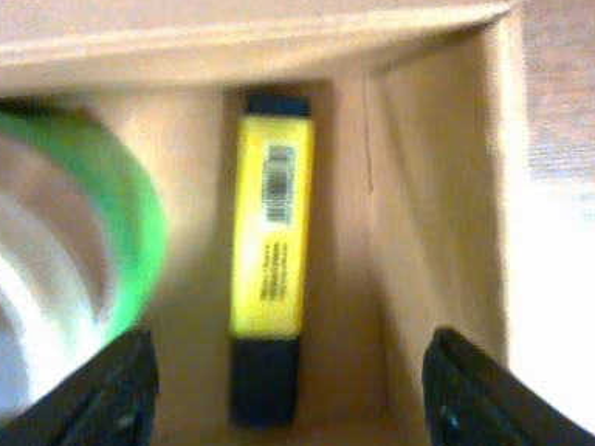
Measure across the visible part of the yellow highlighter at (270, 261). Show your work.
Physical size ≈ 2.5 cm
Edges: (232, 259), (303, 263)
Size in the image = √((303 - 232)² + (263 - 259)²) = 71 px
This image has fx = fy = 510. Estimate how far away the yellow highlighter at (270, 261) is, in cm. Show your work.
Depth = focal length × physical size / size in the image = 510 × 2.5 / 71 = 18.0 cm
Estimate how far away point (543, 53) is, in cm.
18.9
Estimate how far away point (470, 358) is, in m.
0.078
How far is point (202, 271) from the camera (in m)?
0.187
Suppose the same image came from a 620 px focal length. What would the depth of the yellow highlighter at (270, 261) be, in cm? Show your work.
Depth = focal length × physical size / size in the image = 620 × 2.5 / 71 = 21.8 cm
